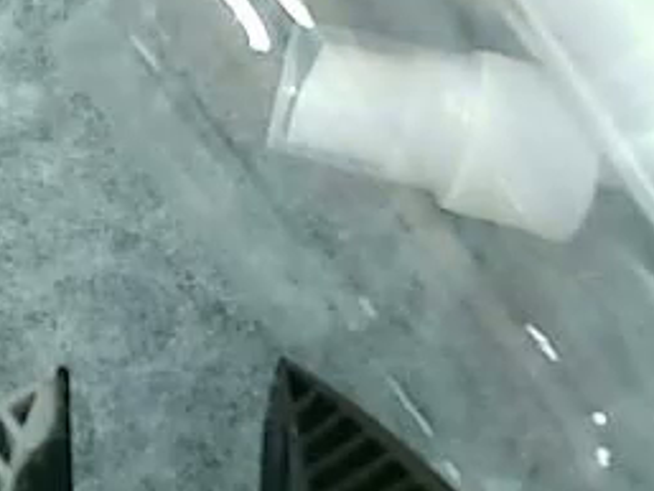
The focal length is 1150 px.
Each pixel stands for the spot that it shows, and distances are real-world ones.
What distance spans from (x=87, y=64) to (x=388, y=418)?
0.064m

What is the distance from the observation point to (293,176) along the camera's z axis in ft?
0.504

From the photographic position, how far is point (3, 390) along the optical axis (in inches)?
5.73

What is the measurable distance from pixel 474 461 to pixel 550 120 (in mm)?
44

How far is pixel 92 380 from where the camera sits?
0.147 m

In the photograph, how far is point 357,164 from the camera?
0.496 ft

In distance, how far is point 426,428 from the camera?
14.9 centimetres

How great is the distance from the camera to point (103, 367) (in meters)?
0.147

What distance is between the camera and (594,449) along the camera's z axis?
0.481ft

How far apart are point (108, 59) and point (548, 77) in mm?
59

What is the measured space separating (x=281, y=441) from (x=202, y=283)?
3.3 centimetres

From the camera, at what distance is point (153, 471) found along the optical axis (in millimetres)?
143

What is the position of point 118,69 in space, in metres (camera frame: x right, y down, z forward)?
(-0.029, -0.025, 0.159)

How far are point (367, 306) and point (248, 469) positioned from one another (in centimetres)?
2.6

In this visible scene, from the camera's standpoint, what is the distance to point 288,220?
0.153 m

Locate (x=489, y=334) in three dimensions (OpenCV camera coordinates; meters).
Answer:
(0.021, 0.011, 0.150)

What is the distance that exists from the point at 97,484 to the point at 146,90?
5.5 centimetres

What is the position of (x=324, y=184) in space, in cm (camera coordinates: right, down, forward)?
(0.0, -0.8, 15.3)
